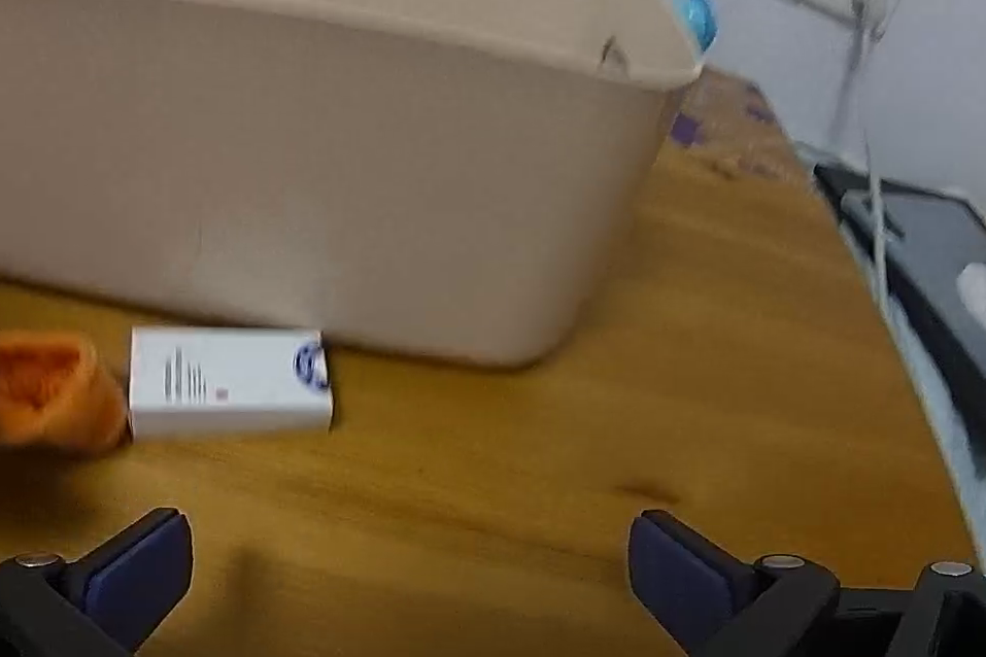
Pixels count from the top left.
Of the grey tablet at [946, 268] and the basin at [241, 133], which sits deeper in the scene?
grey tablet
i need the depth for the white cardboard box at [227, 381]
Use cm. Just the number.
21.5
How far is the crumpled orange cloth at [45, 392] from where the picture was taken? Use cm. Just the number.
18.7
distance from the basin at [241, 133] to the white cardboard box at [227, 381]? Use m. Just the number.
0.071
